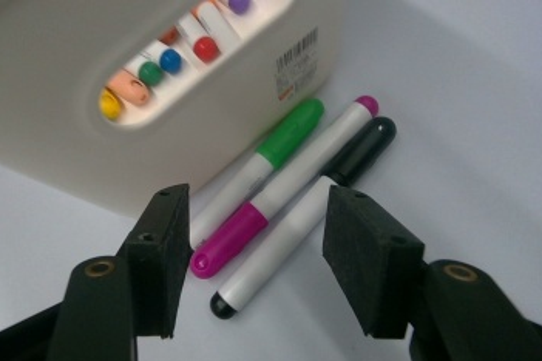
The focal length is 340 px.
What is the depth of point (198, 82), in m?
0.12
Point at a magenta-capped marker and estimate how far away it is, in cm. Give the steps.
Position in the image: (226, 242)
Edges: (195, 274), (257, 212)
Span in the image = √((257 - 195)² + (274 - 212)²) = 88 px
Actual span ≈ 4.6 cm
Distance from the camera = focal length × actual span / span in the image = 340 × 4.6 / 88 = 17.8 cm
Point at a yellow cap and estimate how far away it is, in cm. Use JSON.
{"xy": [110, 104], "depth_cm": 22.2}
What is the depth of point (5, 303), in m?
0.21
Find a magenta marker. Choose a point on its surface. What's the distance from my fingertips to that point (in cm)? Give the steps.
Where the fingertips would meet: at (251, 204), depth ≈ 11.2 cm
Magenta marker: at (243, 227), depth ≈ 17.6 cm
Forward = object depth - fingertip depth = 17.6 - 11.2 = 6.4 cm
Right of the fingertips ≈ 0.1 cm
Down from the fingertips ≈ 1.6 cm
Straight-line distance = √(forward² + right² + down²) = √(6.4² + 0.1² + 1.6²) = 6.6 cm
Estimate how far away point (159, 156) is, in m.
0.14
